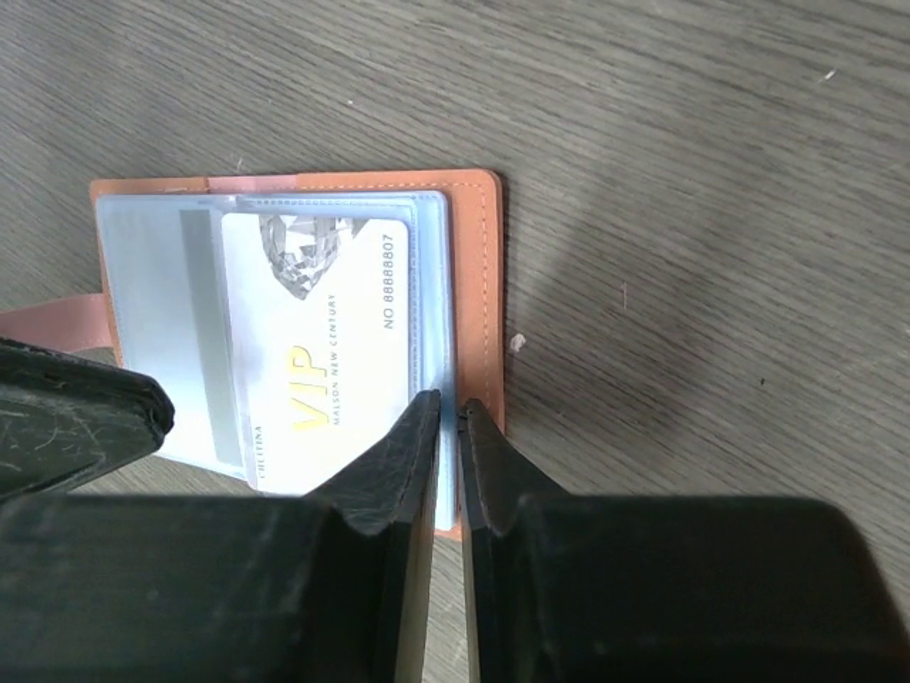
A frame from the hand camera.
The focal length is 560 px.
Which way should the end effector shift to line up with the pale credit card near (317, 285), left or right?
left
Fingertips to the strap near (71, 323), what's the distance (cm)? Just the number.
14.5
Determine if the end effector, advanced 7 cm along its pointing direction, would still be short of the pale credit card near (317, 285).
no
